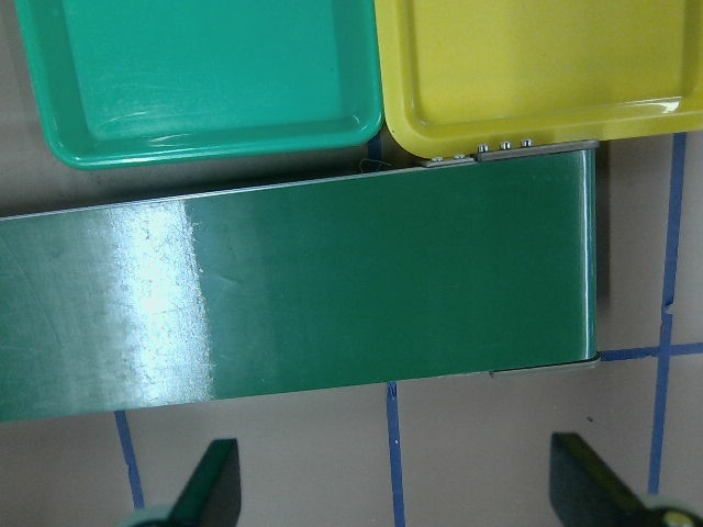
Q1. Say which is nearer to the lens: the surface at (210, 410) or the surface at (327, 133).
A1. the surface at (327, 133)

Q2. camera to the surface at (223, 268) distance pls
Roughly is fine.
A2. 14 in

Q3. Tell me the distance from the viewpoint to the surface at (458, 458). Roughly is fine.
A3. 18 in

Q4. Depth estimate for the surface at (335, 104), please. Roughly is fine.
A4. 15 in

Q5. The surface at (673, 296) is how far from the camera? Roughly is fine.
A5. 17 in

